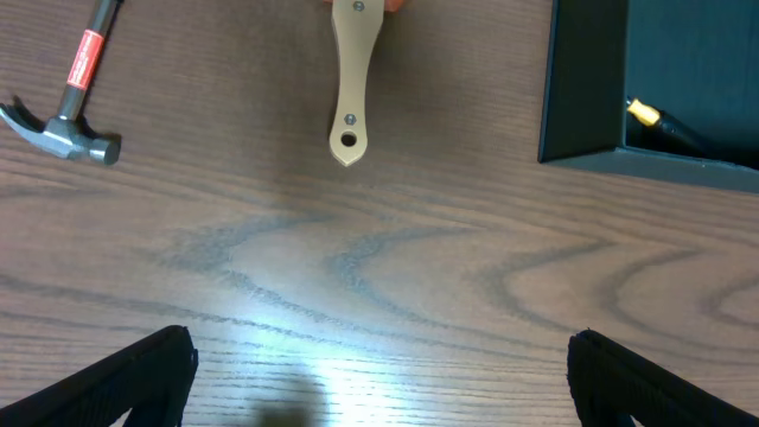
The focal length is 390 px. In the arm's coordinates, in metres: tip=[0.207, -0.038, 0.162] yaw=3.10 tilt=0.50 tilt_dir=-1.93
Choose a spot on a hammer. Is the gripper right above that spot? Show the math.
Hammer: pixel (59, 136)
Spot straight below the gripper: (337, 267)
Gap right in the image ≈ -0.166 m
Gap up in the image ≈ 0.080 m
Image right, in the arm's axes = (cos(yaw), sin(yaw)) = (cos(3.10), sin(3.10)) = (-0.999, 0.042)
Image up, in the arm's axes = (-sin(yaw), cos(yaw)) = (-0.042, -0.999)
Move = gap right × image right + gap up × image up = -0.166 × (-0.999, 0.042) + 0.080 × (-0.042, -0.999) = (0.162, -0.087) m
New position = tip + move = (0.207, -0.038) + (0.162, -0.087) = (0.369, -0.125) m
Length of the move = √(0.162² + (-0.087)²) = 0.184 m
Lined up (within 0.02 m)? 0.184 ≥ 0.02, so no
